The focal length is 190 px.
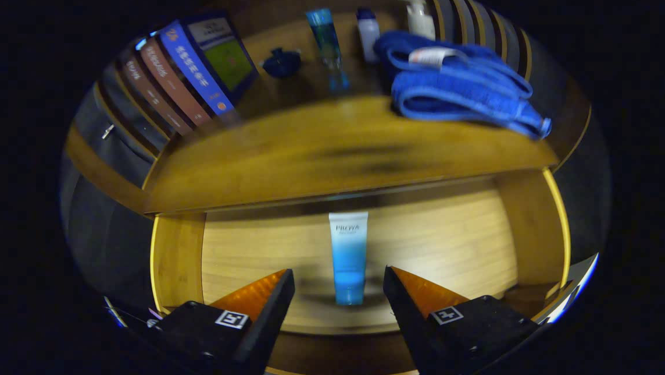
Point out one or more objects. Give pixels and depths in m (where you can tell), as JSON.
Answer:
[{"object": "wooden countertop", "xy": [333, 153], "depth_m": 0.147}, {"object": "green-blue tube", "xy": [326, 45]}, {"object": "white pump bottle", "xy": [419, 17]}]

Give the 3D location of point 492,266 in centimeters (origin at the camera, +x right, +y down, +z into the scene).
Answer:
(19.7, 11.0, 15.1)

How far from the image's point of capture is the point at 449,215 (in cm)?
20.2

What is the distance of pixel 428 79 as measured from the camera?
0.380ft

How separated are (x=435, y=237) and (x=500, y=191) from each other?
14.0 centimetres

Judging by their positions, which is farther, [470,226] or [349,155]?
[470,226]

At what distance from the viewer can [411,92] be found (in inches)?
4.91

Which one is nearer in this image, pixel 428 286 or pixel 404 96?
pixel 428 286

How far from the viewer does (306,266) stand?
0.204 meters

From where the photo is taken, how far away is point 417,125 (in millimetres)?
150

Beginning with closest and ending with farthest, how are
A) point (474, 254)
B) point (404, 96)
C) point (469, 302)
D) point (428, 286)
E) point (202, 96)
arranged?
1. point (469, 302)
2. point (428, 286)
3. point (404, 96)
4. point (474, 254)
5. point (202, 96)

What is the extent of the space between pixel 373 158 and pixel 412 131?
0.049 m

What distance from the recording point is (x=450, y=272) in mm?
165

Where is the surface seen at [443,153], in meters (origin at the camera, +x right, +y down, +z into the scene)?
(0.085, -0.031, 0.127)

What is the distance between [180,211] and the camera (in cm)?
15.0

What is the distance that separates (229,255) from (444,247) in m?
0.285

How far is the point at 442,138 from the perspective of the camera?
136mm

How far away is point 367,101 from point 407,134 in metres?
0.073
